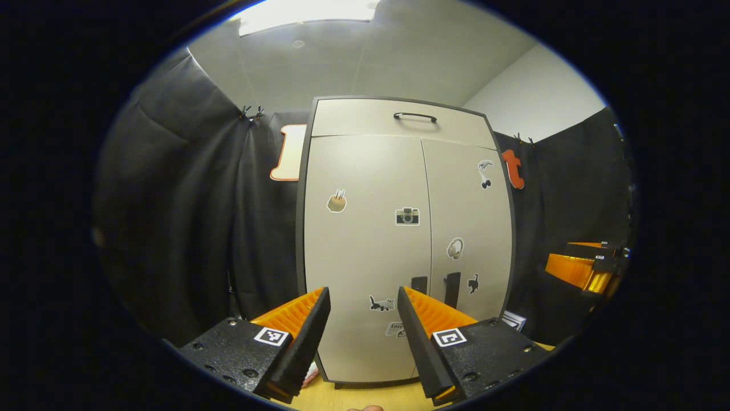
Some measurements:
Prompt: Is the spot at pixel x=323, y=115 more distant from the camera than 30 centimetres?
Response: Yes

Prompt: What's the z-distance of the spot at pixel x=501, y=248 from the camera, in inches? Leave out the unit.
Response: 13.6

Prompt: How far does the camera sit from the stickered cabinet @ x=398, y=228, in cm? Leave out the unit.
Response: 35.0

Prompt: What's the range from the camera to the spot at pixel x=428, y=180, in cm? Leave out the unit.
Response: 37.0

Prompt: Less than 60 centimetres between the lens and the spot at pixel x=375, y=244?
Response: Yes

